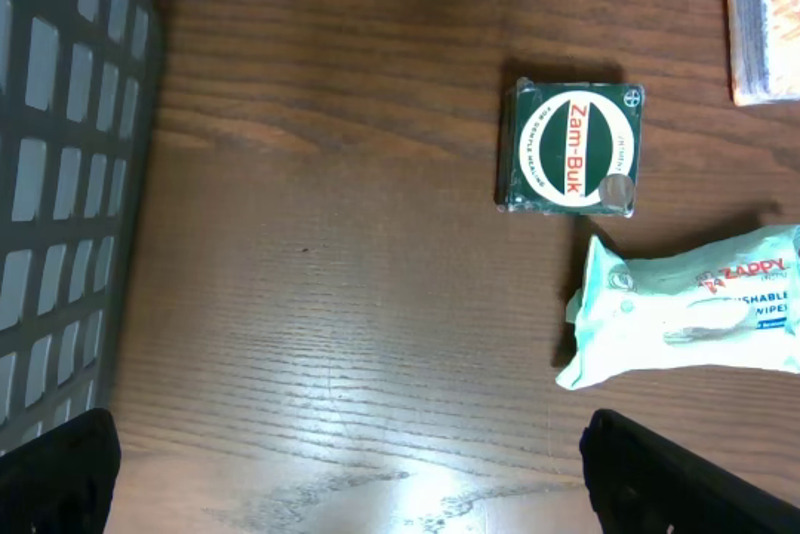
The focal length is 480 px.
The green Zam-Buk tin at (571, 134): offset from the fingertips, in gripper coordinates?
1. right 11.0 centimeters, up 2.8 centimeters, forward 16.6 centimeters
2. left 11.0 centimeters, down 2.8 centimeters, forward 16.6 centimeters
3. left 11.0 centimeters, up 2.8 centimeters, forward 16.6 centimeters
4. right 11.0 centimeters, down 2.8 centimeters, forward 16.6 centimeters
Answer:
1.
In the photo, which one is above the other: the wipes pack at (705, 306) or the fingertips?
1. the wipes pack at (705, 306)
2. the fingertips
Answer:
1.
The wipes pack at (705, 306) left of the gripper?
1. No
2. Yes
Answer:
1.
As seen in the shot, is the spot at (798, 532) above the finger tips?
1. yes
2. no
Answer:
2.
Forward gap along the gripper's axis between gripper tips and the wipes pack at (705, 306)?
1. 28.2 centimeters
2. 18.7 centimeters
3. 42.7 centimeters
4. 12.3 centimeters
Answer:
4.
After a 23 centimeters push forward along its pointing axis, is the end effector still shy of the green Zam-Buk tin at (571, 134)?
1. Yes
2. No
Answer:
2.
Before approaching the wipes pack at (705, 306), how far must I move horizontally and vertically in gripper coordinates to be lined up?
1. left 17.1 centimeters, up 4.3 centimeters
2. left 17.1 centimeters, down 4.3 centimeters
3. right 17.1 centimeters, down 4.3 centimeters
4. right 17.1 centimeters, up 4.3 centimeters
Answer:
3.
